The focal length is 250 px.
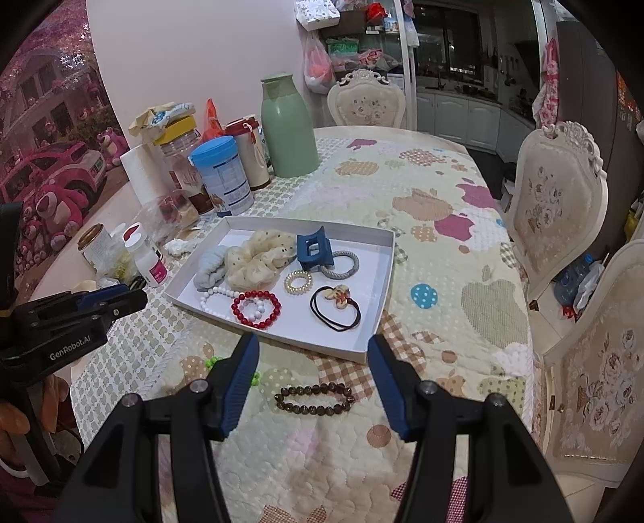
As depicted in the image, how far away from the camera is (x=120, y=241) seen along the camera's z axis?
0.41 meters

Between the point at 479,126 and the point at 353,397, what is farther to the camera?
the point at 479,126

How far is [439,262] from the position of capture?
0.35 metres

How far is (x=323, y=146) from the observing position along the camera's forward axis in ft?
2.46

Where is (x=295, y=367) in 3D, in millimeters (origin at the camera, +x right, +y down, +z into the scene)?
(-18, 111, 280)

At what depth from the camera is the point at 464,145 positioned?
95.35 inches

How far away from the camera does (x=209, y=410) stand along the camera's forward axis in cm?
6.7

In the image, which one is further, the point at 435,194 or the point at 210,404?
the point at 435,194

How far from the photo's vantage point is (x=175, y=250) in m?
0.45

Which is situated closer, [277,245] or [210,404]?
[210,404]

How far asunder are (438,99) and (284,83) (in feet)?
9.50

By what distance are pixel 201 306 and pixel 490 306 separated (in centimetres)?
43.1

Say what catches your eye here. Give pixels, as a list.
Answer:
- brown bead bracelet [314, 398]
- white tray [382, 290]
- red bead bracelet [256, 308]

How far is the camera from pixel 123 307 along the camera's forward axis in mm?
151

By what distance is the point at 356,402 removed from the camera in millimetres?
241

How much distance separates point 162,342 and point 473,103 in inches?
138.44

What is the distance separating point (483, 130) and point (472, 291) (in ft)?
10.66

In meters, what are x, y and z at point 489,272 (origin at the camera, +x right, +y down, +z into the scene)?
(0.283, -0.004, 0.315)
